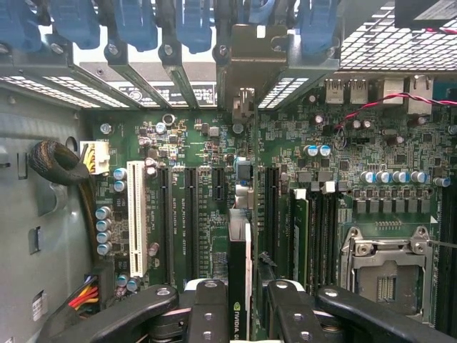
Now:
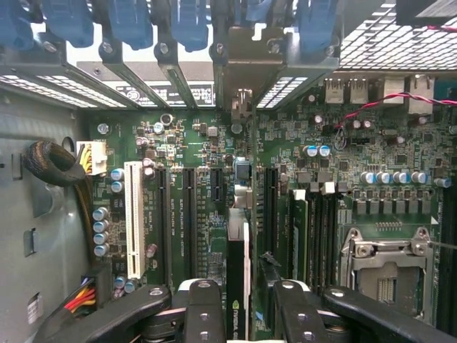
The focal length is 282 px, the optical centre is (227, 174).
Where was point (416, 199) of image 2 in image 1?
[416, 198]
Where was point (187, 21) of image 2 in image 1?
[191, 23]
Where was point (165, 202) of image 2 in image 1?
[167, 201]
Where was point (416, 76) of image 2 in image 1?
[415, 76]
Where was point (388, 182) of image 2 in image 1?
[387, 181]
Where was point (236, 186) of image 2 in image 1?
[237, 186]
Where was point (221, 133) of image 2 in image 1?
[222, 133]
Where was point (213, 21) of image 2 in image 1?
[216, 23]
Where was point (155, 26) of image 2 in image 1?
[159, 28]
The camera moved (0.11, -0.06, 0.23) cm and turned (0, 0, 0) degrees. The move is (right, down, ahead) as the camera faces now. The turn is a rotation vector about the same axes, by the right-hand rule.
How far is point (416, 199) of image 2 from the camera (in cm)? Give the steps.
In image 1: (416, 198)
Lens distortion: small
Corrected for the turn = (416, 198) rotated by (0, 0, 0) degrees = (416, 198)
Shift in y = 198 - 199 = -1 px, too small to triangulate
Depth by eye ~ 22.0 cm
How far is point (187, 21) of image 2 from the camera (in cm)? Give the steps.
In image 1: (191, 23)
Lens distortion: small
Corrected for the turn = (191, 23) rotated by (0, 0, 0) degrees = (191, 23)
Shift in x = 191 - 187 = 4 px, too small to triangulate
Depth by eye ~ 8.9 cm
